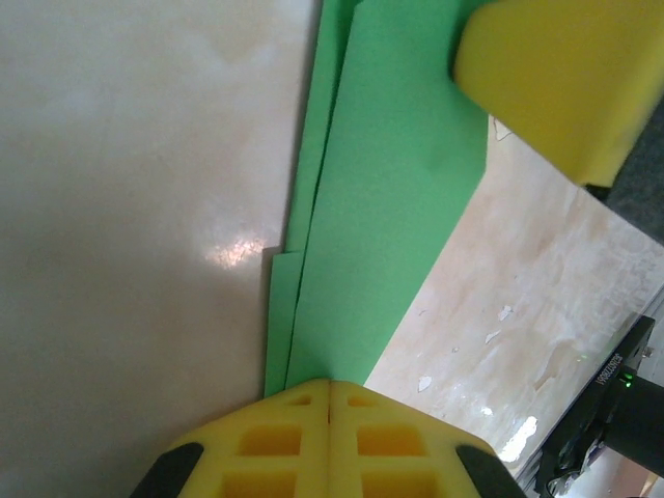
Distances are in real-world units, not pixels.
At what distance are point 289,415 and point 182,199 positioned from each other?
4.3cm

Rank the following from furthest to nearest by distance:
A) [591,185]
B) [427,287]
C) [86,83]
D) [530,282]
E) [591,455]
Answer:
[591,455], [530,282], [427,287], [591,185], [86,83]

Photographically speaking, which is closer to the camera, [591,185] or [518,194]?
[591,185]

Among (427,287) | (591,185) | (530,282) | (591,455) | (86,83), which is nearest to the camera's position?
(86,83)

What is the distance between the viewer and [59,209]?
0.161 feet

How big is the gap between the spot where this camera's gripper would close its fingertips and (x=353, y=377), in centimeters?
0.9

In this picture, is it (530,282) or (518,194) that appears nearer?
(518,194)

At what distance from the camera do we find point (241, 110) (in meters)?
0.060

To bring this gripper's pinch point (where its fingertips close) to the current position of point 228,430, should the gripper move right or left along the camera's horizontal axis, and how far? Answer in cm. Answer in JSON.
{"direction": "left", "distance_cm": 1.7}

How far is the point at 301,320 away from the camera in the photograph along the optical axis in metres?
0.080

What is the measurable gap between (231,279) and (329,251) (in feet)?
0.067

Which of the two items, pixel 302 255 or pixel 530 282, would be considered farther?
pixel 530 282

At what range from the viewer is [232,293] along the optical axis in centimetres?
7.0

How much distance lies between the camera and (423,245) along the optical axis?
10.1cm

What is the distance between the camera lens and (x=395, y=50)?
74 millimetres

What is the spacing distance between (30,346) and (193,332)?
0.022m

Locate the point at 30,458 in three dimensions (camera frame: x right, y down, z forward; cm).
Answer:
(-4.1, 2.9, 5.6)

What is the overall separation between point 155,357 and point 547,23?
0.084 metres

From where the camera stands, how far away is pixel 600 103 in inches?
2.51

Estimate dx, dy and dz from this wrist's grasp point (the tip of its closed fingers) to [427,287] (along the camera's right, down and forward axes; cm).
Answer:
(2.7, -2.5, 1.7)

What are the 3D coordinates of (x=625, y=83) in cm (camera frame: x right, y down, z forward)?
(4.5, -2.5, 6.1)

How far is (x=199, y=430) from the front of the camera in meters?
0.069

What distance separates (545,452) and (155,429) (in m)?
0.295

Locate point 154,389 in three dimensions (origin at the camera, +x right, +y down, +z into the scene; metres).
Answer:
(-0.028, 0.022, 0.065)

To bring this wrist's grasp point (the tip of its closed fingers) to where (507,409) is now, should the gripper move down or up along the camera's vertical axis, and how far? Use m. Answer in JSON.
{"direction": "down", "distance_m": 0.040}

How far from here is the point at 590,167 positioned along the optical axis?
0.067 meters

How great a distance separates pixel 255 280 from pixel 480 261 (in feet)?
0.266
